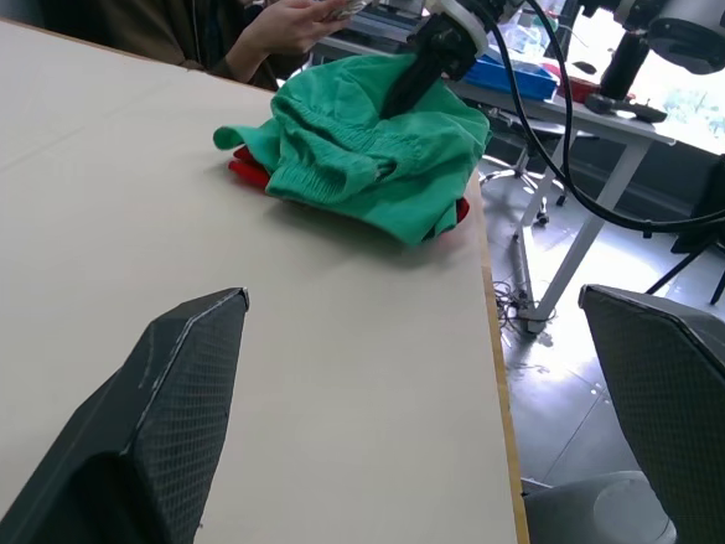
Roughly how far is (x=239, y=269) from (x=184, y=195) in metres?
0.094

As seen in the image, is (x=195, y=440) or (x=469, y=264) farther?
(x=469, y=264)

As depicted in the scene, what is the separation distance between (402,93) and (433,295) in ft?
0.689

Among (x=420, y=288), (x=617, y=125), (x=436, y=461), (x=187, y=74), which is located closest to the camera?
(x=436, y=461)

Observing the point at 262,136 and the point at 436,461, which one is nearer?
the point at 436,461

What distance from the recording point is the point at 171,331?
0.072 m

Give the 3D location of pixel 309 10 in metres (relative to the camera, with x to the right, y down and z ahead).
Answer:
(-0.083, -0.407, 0.741)

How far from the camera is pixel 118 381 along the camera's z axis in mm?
64

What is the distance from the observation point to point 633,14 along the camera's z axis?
0.353 m

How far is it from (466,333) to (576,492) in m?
0.186

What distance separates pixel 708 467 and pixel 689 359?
1.4cm

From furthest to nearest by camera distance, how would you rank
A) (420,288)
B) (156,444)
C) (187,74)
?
(187,74)
(420,288)
(156,444)

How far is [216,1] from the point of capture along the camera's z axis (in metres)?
0.872

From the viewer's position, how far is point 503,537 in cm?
20.9

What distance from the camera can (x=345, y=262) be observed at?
0.340m

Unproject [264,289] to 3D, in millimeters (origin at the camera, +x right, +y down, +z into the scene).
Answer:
(-60, 10, 297)

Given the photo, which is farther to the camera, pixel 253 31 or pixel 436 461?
pixel 253 31

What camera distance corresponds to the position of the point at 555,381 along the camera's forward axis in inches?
58.88

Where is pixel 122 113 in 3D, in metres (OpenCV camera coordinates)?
(-0.225, -0.148, 0.446)

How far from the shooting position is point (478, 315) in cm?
33.6

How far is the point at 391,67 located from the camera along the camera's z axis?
0.447 metres

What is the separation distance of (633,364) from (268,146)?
364mm

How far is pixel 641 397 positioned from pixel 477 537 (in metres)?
0.155
